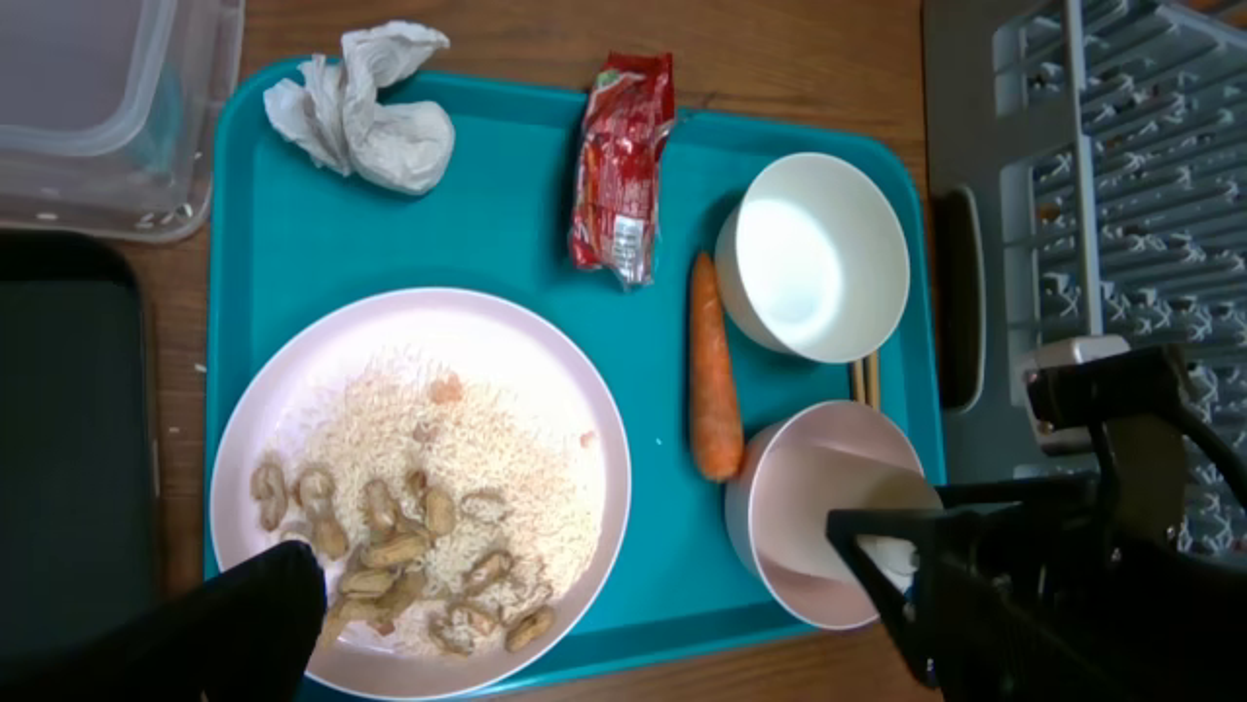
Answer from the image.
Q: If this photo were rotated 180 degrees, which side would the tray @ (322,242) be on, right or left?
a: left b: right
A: b: right
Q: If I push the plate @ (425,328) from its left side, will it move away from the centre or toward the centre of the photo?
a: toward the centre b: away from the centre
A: a: toward the centre
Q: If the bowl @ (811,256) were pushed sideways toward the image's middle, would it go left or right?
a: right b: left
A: b: left
